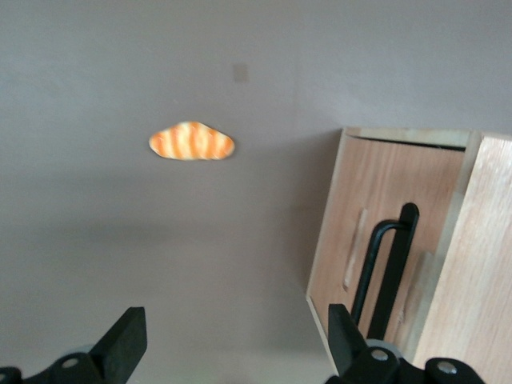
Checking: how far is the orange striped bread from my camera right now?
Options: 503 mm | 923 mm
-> 503 mm
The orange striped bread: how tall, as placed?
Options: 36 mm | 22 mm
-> 36 mm
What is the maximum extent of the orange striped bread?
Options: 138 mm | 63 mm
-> 138 mm
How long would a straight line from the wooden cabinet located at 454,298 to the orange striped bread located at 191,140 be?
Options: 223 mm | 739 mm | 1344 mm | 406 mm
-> 406 mm
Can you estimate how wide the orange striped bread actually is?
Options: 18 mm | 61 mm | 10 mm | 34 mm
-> 61 mm
